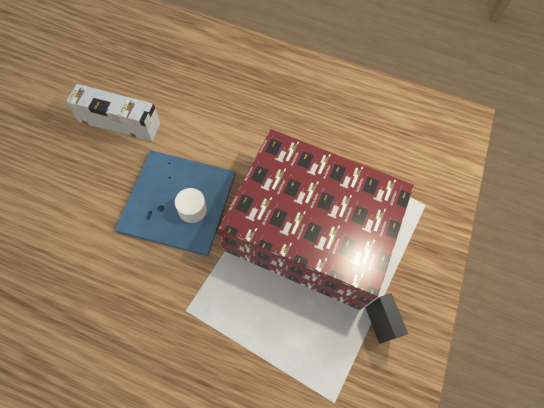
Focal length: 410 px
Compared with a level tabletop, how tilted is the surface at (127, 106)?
0 degrees

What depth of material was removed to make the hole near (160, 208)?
0.3 in

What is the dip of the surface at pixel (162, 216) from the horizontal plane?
0 degrees

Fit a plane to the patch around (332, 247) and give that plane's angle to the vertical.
90 degrees

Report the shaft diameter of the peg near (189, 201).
1.9 in

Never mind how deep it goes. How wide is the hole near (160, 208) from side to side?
0.5 in

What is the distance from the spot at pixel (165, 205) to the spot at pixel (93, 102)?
8.9 in

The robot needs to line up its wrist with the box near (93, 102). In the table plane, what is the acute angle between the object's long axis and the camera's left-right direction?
15 degrees

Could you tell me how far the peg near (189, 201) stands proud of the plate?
1.4 in

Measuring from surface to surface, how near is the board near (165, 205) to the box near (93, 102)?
0.9 in

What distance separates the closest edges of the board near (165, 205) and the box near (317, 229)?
0.8 in

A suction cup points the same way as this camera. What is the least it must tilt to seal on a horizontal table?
24 degrees

